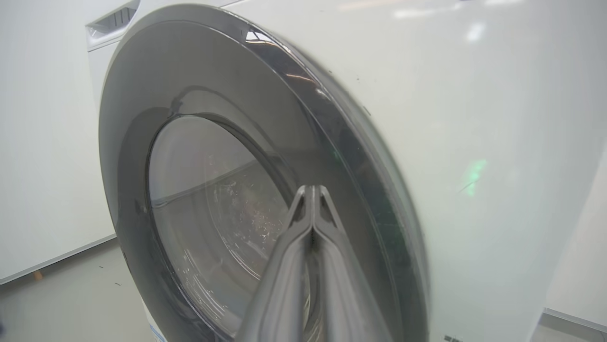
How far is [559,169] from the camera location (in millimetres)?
115

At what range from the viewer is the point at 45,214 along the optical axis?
0.725 metres

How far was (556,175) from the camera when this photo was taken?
115 mm

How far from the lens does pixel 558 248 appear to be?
4.77 inches

